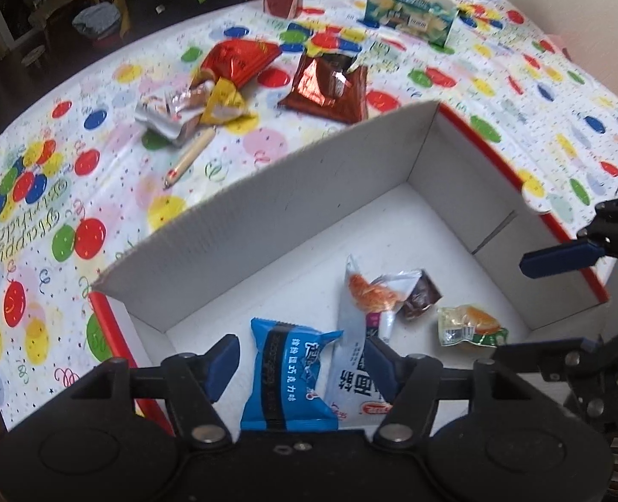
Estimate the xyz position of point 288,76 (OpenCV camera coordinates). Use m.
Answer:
(-0.026, -0.235, 0.382)

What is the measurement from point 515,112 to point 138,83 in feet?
1.918

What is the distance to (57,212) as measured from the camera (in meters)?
0.281

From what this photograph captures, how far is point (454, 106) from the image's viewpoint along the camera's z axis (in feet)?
1.239

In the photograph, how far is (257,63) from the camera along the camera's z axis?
0.338 metres

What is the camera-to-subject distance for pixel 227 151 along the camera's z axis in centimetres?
32.0

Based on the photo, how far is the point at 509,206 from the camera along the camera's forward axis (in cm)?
21.1

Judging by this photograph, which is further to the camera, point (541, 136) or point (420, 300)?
point (541, 136)

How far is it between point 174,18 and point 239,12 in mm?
1410

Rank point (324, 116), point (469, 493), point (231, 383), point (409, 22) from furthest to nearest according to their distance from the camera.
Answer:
1. point (409, 22)
2. point (324, 116)
3. point (231, 383)
4. point (469, 493)

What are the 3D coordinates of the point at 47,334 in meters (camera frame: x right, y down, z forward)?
(-0.257, 0.078, 0.225)

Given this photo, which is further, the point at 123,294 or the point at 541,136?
the point at 541,136

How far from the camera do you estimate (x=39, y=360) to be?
0.213 meters

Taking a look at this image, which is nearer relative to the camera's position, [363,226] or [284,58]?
[363,226]

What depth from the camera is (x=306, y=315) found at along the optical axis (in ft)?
0.824

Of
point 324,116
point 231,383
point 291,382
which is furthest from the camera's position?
point 324,116

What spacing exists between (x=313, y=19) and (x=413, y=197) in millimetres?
416

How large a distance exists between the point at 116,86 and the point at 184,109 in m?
0.205

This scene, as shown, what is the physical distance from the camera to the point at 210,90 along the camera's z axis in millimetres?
348

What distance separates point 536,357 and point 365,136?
17.3 cm

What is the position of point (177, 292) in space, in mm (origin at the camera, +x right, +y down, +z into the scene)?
(-91, 28, 207)

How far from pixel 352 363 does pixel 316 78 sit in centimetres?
30.1

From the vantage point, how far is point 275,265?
0.267 metres
